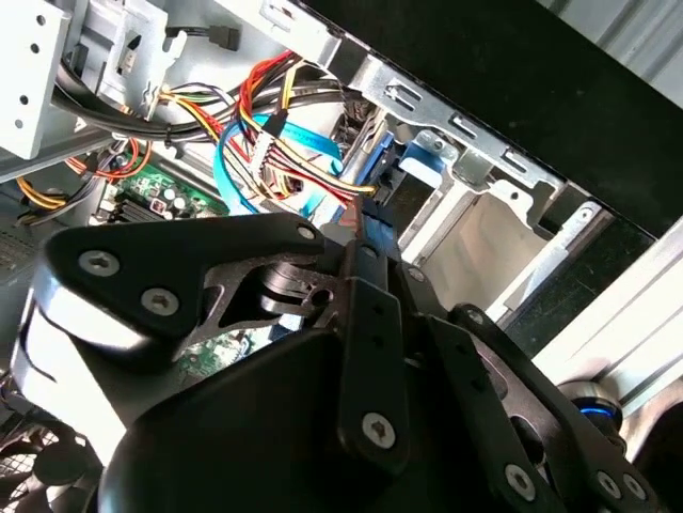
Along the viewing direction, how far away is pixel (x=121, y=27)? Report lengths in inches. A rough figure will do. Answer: 10 in
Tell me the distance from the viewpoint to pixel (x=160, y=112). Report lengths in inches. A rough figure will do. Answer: 11 in
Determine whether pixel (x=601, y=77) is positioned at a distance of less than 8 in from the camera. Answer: Yes
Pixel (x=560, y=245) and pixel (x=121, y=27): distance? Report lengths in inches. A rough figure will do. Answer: 10 in
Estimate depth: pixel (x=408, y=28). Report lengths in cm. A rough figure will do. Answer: 13 cm
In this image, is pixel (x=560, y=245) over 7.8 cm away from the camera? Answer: Yes
